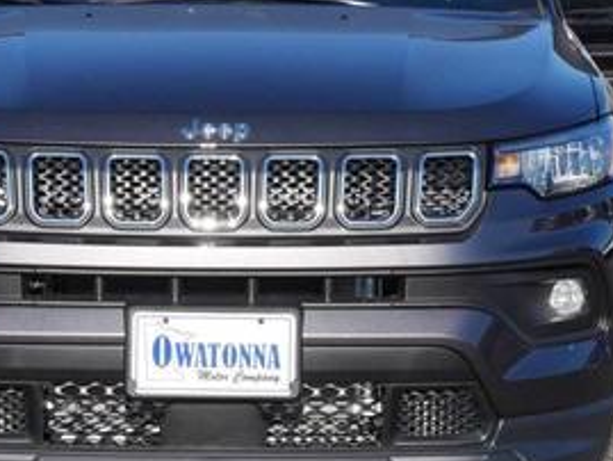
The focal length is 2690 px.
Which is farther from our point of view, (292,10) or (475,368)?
(292,10)

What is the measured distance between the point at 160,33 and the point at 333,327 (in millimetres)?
1038

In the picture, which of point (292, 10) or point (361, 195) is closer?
point (361, 195)

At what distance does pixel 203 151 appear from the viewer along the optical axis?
509cm

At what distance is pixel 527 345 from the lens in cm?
514

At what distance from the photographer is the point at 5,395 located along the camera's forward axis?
16.7 feet

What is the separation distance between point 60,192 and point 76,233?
0.10 m

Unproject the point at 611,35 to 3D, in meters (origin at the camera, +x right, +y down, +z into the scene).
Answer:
(1.45, -0.93, 12.86)

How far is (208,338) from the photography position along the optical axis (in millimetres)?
5008

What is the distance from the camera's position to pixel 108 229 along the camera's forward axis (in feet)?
16.5

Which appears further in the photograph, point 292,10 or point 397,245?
point 292,10

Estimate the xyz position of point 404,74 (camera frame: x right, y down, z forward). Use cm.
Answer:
(20, -32, 546)

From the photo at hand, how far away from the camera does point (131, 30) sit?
5.80 metres

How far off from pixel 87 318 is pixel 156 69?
66cm

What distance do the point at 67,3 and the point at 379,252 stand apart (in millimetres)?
1469

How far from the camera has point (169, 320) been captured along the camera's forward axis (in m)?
5.00

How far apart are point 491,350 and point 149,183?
2.35ft

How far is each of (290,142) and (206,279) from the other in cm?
31

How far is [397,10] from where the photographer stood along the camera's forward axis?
617 cm

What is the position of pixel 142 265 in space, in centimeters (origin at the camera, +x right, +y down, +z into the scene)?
(-30, 7, 500)

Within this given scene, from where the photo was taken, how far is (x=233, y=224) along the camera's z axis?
16.6 ft
